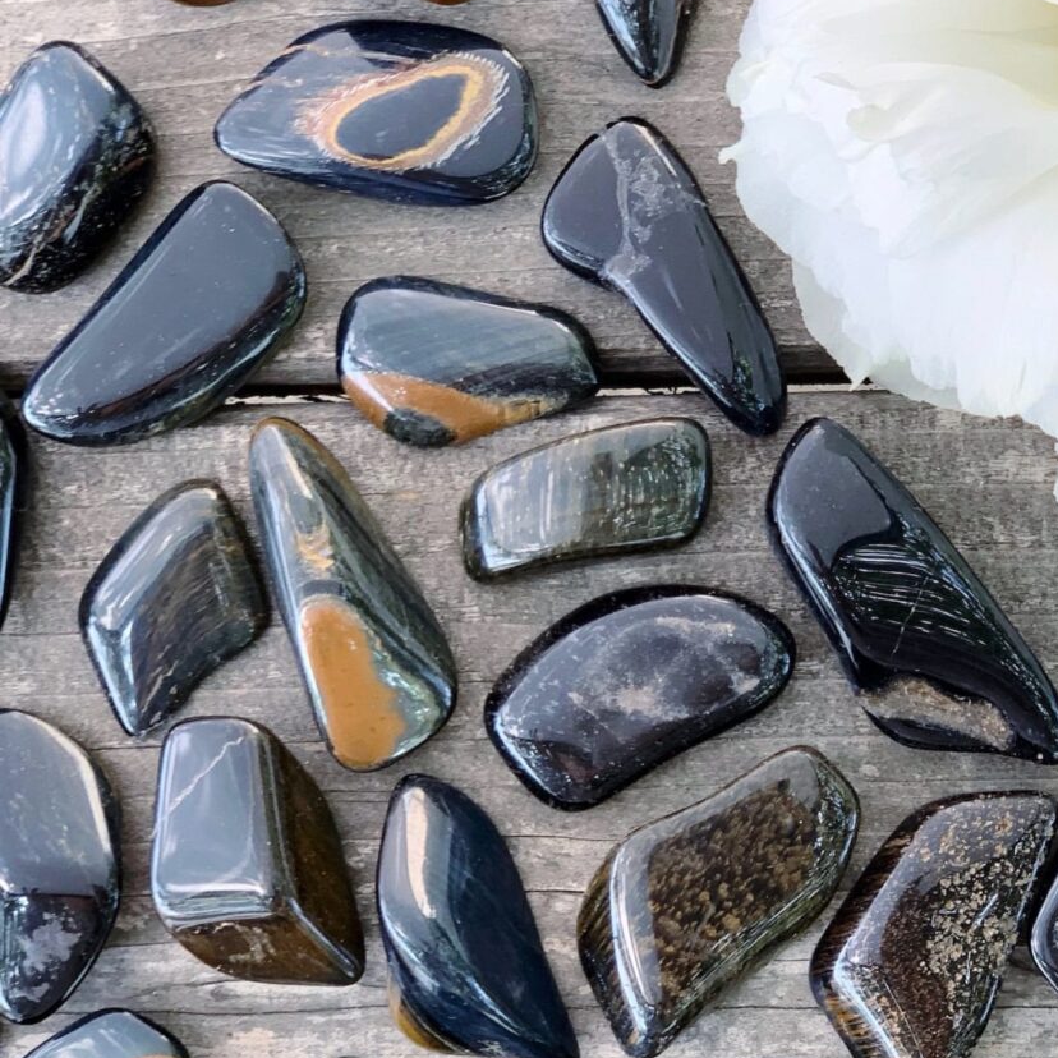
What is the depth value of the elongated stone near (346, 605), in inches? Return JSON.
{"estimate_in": 7.9}
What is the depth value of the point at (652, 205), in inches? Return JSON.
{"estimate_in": 7.8}
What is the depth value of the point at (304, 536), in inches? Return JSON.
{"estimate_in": 7.9}
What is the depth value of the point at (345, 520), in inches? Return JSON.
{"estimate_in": 7.9}
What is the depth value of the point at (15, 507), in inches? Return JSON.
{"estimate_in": 8.1}
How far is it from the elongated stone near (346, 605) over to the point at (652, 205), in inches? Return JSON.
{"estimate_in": 2.0}
